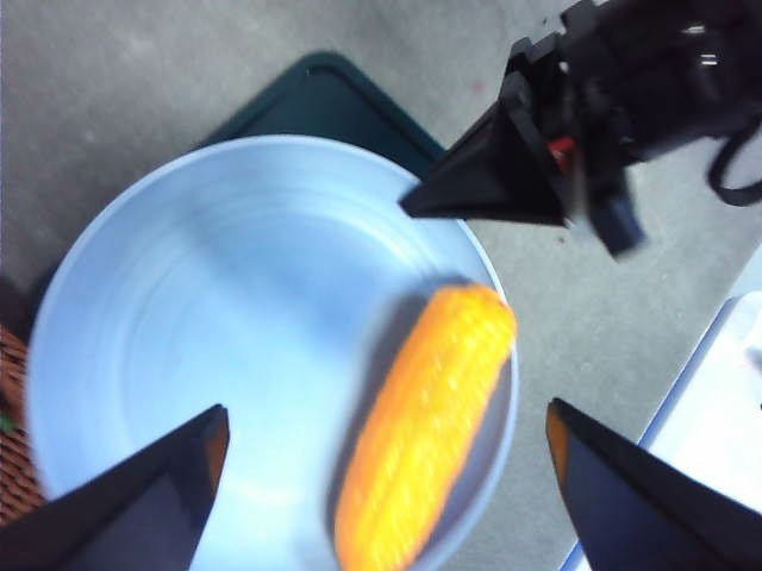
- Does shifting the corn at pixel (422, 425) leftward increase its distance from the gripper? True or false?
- false
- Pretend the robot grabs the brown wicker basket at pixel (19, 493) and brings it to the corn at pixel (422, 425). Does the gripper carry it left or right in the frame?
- right
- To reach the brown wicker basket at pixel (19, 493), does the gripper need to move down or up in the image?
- down
